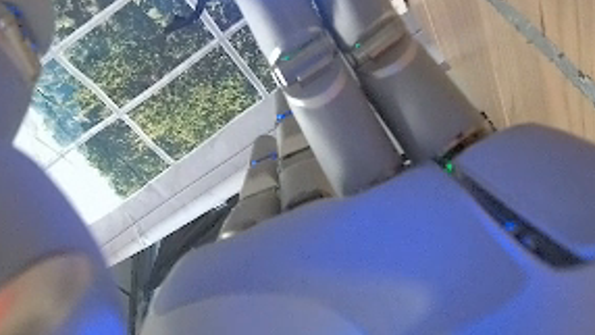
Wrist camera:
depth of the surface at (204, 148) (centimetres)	80.0
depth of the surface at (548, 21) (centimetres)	25.0
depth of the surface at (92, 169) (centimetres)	77.4
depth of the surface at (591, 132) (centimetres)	27.3
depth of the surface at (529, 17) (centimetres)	27.0
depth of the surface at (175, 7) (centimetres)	63.0
